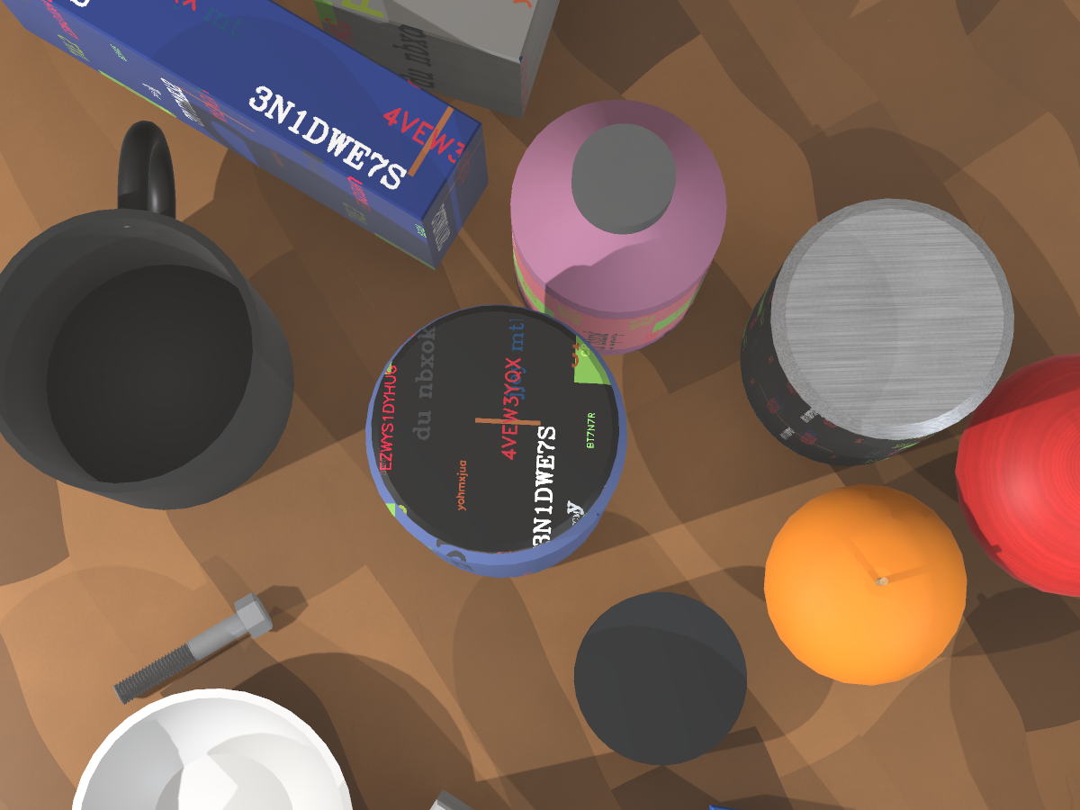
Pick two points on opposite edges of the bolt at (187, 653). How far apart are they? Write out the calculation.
Actual size ≈ 5.9 cm
Edge pixels: (117, 695), (265, 608)
Size in pixels = sqrt((265 - 117)^2 + (695 - 608)^2) = 172 px
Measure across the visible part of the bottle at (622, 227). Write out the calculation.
Actual size ≈ 6.5 cm
Edge pixels: (516, 174), (707, 270)
Size in pixels = sqrt((707 - 516)^2 + (270 - 174)^2) = 214 px
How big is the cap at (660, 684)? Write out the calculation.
Actual size ≈ 5.7 cm
Edge pixels: (660, 592), (660, 764)
Size in pixels = 764 - 592 = 172 px
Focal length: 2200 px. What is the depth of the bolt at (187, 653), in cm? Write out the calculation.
Depth = focal length * actual size / size in pixels = 2200 * 5.9 / 172 = 75.5 cm
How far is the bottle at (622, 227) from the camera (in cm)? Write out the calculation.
Depth = focal length * actual size / size in pixels = 2200 * 6.5 / 214 = 66.8 cm
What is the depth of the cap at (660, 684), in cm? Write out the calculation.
Depth = focal length * actual size / size in pixels = 2200 * 5.7 / 172 = 72.9 cm
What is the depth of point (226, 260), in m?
0.69
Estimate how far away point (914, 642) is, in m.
0.71
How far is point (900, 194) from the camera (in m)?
0.78
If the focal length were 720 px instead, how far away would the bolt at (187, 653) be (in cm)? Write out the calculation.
Depth = focal length * actual size / size in pixels = 720 * 5.9 / 172 = 24.7 cm
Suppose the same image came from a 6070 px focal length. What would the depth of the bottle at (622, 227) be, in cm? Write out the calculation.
Depth = focal length * actual size / size in pixels = 6070 * 6.5 / 214 = 184.4 cm
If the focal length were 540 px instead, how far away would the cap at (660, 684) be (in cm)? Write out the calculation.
Depth = focal length * actual size / size in pixels = 540 * 5.7 / 172 = 17.9 cm
